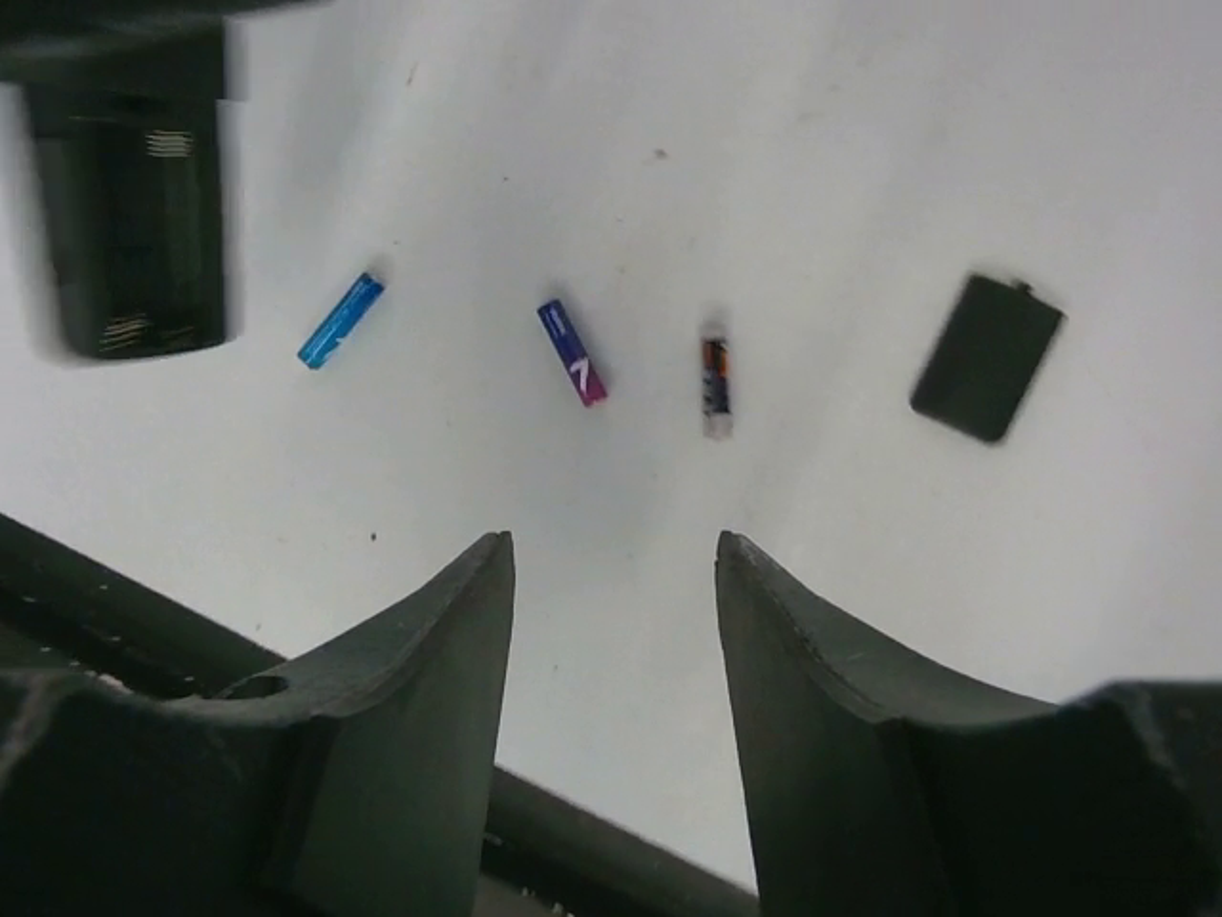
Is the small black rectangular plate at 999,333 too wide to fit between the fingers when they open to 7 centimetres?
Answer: No.
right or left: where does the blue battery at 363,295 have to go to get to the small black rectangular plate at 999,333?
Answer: Right.
